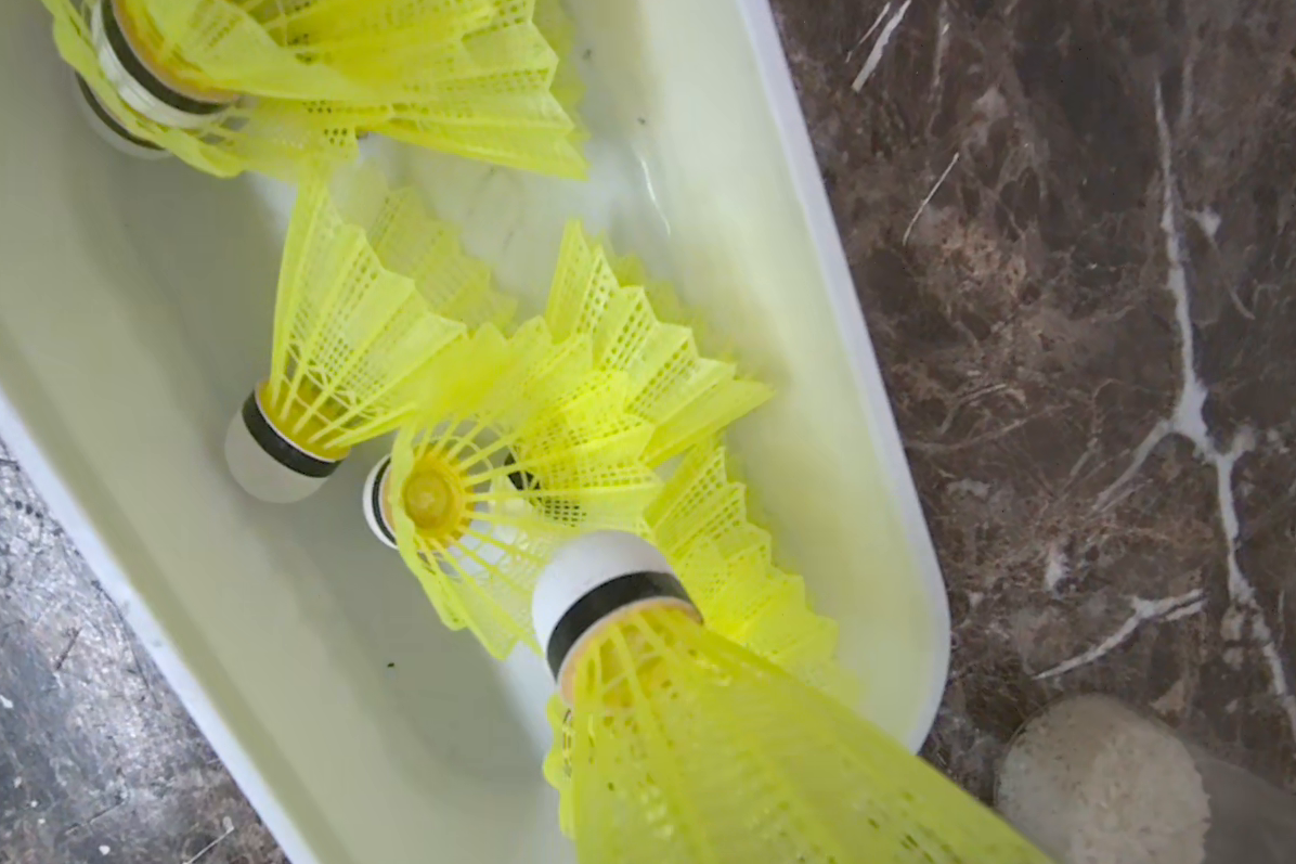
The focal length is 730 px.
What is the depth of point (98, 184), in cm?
17.6
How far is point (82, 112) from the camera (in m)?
0.16
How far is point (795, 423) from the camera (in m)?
0.18
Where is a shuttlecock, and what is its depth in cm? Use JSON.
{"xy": [384, 292], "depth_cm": 14.7}
